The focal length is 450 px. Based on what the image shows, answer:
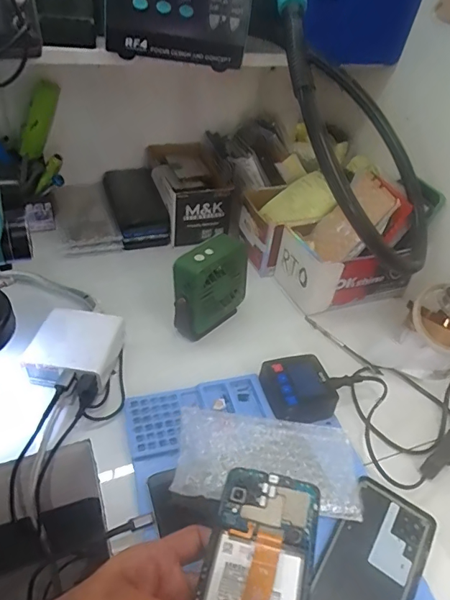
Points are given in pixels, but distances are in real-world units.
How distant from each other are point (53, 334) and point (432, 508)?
419 mm

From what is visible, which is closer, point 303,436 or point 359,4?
point 303,436

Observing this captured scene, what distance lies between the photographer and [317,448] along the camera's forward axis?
43.6 centimetres

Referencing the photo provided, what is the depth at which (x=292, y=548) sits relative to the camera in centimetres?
31.1

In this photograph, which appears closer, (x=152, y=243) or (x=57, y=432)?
(x=57, y=432)

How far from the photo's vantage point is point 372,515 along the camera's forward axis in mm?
406

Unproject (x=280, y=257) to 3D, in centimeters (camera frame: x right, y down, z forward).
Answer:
(8.0, -6.1, 63.8)

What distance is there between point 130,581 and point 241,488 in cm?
10.3

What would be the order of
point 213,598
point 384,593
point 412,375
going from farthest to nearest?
1. point 412,375
2. point 384,593
3. point 213,598

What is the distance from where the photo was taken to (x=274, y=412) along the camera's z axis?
457 mm

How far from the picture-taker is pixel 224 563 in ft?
0.998

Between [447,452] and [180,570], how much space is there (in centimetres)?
30.1

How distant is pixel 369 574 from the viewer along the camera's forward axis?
37.0 centimetres

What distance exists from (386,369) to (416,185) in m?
0.233

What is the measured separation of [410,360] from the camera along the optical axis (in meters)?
0.542

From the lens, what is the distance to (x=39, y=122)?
2.088 ft

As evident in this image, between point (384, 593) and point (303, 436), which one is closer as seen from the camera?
point (384, 593)

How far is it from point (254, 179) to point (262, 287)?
0.168 meters

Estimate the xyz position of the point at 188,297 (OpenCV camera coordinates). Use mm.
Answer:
(-42, -3, 515)

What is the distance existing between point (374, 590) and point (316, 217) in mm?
450

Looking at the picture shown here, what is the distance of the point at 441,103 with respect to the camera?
609 millimetres

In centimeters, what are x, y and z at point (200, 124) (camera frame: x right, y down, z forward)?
(-4.6, -33.5, 85.3)

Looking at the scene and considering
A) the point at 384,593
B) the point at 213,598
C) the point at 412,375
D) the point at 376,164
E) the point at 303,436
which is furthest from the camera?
the point at 376,164
